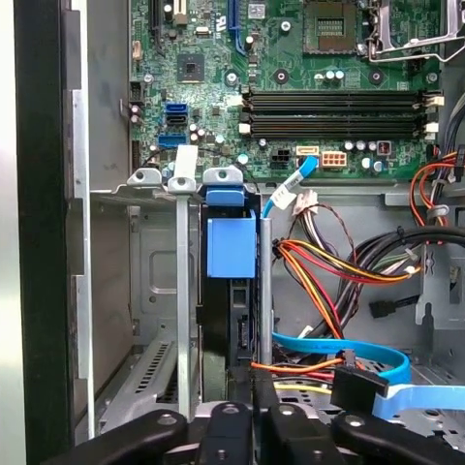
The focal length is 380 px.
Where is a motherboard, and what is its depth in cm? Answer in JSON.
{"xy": [269, 82], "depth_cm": 30.3}
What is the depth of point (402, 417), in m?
0.230
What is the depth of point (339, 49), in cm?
30.0
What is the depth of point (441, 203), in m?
0.294
